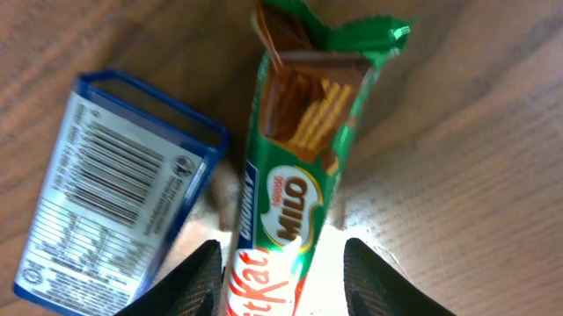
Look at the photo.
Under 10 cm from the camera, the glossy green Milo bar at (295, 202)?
Yes
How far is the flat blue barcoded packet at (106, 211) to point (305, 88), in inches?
2.6 in
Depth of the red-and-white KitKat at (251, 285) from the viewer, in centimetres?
8.4 cm
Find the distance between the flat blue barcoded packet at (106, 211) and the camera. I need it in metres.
0.081 m
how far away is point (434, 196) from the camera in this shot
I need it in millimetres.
99 mm
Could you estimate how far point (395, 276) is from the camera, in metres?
0.070 m
